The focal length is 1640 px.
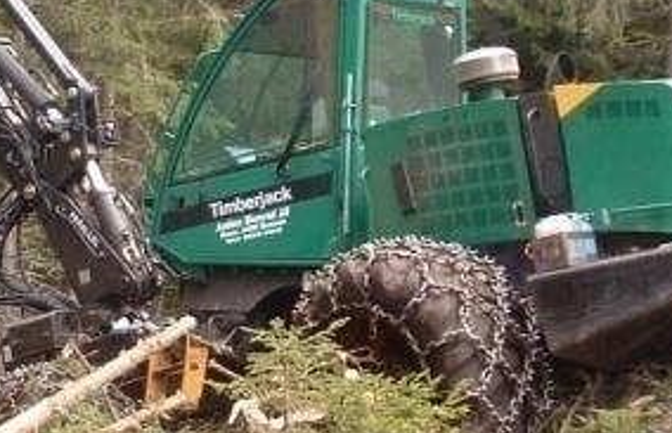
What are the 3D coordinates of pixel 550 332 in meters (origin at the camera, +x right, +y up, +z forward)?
(0.95, -0.51, 7.37)

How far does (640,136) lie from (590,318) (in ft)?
3.04

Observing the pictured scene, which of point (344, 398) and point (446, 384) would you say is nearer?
point (344, 398)

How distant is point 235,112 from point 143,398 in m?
1.93

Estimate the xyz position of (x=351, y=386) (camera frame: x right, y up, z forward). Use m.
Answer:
(0.05, -0.62, 6.01)

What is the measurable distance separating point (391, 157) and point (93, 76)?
360 inches

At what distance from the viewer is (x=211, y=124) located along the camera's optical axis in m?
9.29

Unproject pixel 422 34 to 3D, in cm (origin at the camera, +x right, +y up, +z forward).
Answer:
(49, 102, 918)

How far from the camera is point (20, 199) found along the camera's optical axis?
29.2 feet

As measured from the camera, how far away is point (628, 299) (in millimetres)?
7200

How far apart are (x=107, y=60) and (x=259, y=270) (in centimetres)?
871

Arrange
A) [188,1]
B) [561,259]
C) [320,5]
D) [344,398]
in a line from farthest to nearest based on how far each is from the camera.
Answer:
[188,1] → [320,5] → [561,259] → [344,398]

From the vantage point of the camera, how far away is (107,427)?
670cm

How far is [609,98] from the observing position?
7695 mm

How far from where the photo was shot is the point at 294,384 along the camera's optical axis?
6.36 metres

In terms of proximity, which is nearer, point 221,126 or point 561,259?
point 561,259

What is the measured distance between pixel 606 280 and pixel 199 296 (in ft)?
9.70

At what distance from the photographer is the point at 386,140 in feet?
27.9

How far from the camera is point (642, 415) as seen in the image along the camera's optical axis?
7.33m

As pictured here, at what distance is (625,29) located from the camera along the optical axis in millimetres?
24446

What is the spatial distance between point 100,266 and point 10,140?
91 cm

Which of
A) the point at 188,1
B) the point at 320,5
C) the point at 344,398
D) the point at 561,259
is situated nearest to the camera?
the point at 344,398
